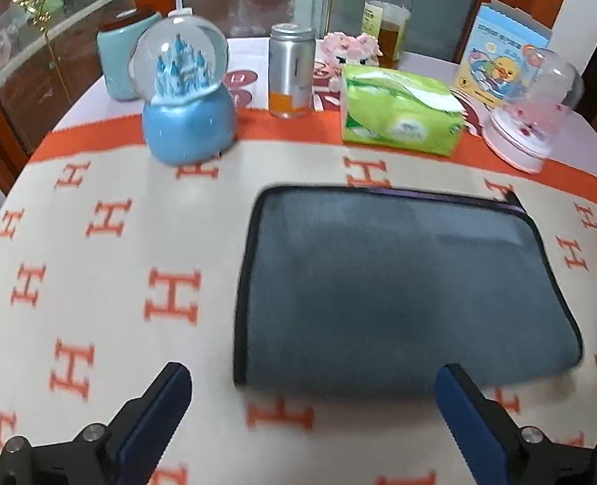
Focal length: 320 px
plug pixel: Not in the image
tablecloth pixel: column 68, row 260
